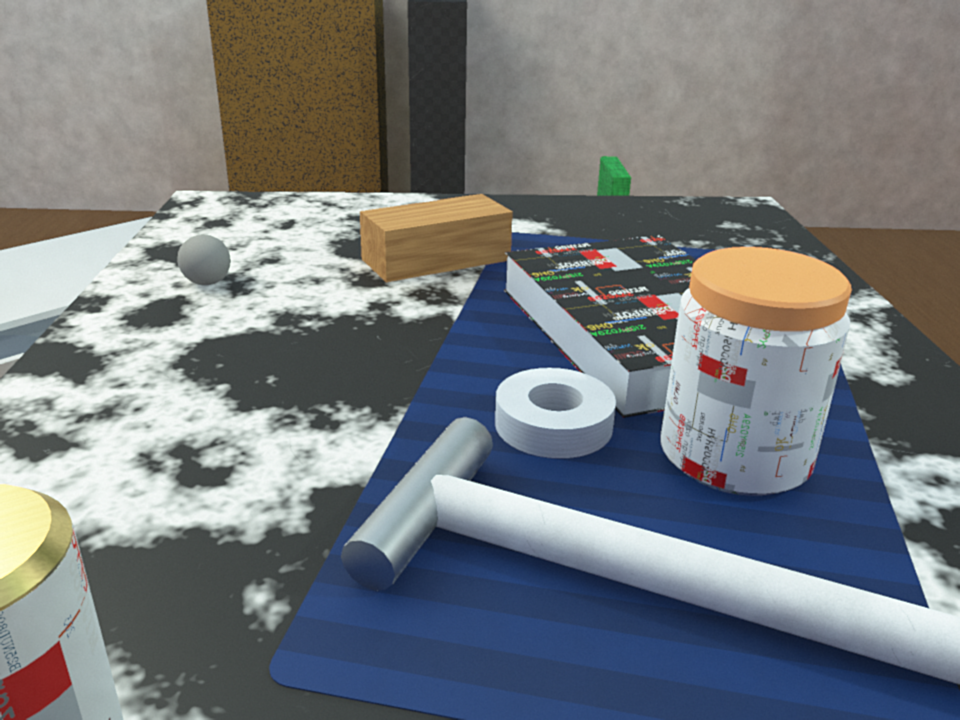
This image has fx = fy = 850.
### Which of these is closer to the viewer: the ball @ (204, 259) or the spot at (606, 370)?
the spot at (606, 370)

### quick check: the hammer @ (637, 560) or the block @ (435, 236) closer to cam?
the hammer

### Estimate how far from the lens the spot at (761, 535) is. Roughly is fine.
41 cm

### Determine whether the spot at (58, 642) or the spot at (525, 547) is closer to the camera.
the spot at (58, 642)

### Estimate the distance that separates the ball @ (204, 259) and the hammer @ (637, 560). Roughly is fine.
43 cm

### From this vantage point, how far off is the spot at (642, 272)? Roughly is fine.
62 cm

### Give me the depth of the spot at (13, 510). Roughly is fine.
21 cm

